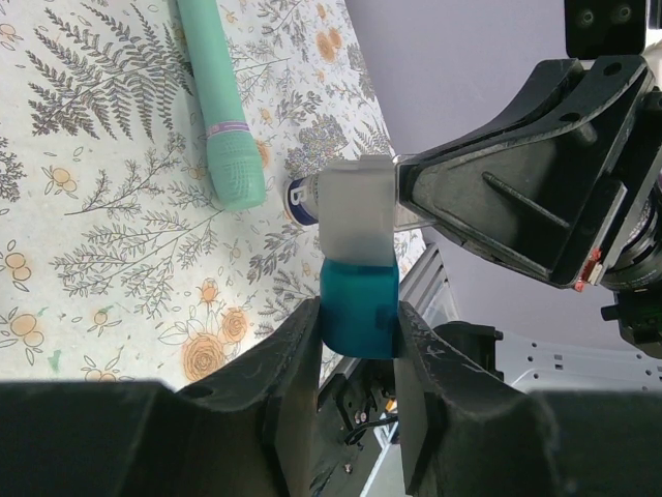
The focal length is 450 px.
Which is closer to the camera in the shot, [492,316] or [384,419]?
[384,419]

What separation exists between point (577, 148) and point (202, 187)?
0.30 metres

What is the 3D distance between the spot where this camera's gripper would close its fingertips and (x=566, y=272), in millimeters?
94

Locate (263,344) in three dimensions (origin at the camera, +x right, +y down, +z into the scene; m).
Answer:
(-0.015, 0.022, 0.102)

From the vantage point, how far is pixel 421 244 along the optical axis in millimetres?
757

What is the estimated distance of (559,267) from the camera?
17.9cm

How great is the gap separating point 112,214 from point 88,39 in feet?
0.41

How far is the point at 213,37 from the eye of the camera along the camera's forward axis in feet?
1.27

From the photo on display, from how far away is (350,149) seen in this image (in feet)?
2.00

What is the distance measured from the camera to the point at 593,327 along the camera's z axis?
0.73 meters

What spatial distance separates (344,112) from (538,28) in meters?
0.30

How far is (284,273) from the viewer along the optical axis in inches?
17.85

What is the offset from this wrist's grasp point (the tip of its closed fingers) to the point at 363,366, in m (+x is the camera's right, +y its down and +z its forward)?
(0.030, 0.118, 0.372)

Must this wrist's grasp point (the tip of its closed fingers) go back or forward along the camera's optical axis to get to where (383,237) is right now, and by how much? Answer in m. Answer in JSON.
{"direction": "back", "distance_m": 0.028}

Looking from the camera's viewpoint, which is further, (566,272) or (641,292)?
(641,292)

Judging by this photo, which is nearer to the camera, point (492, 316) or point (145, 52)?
point (145, 52)

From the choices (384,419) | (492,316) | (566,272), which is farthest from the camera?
(492,316)

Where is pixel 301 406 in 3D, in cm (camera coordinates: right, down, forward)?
(-0.6, 3.3, 9.4)

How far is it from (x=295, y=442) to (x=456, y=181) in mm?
110

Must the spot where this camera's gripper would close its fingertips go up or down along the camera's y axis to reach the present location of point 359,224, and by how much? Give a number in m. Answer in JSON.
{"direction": "up", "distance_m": 0.027}

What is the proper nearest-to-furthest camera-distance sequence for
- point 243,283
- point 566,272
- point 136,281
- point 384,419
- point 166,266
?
point 566,272, point 136,281, point 166,266, point 243,283, point 384,419

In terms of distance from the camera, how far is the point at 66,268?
0.29m

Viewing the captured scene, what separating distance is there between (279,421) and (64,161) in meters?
0.29

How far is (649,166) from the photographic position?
179 mm

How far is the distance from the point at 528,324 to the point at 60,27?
77.4 centimetres

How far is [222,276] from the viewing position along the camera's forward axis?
1.271 feet

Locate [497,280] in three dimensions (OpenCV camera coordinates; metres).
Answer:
(0.300, 0.057, 0.783)
